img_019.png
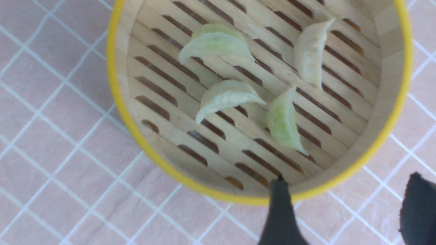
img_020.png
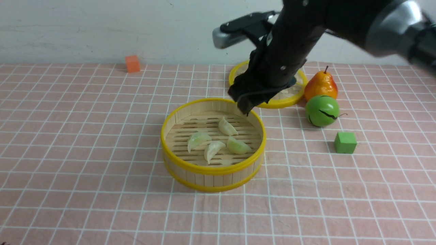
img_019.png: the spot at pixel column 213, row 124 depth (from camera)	0.273 meters.
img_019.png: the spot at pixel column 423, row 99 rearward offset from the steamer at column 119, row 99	0.060 meters.
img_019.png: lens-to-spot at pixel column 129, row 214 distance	0.304 meters.
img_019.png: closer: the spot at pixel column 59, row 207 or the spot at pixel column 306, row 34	The spot at pixel column 306, row 34.
